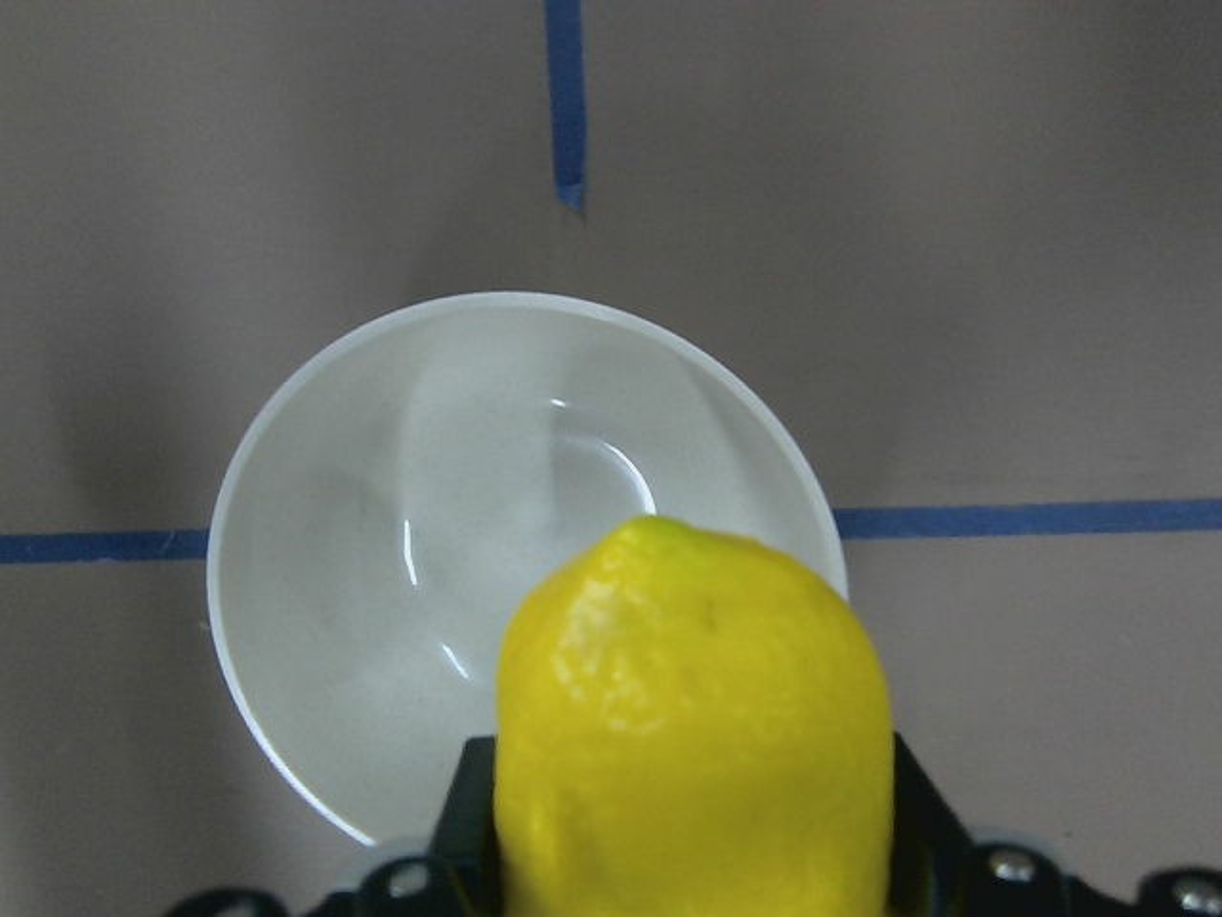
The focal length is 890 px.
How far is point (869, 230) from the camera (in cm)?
25.0
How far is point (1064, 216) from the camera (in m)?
0.25
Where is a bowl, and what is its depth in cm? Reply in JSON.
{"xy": [478, 434], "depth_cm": 27.1}
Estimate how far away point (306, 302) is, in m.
0.27
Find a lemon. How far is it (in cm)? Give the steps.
Position in the image: (694, 730)
Opposite edges: (499, 716), (888, 716)
Size in the image = 888 - 499 = 389 px
Actual size ≈ 6.4 cm
Distance = focal length × actual size / size in the image = 890 × 6.4 / 389 = 14.6 cm
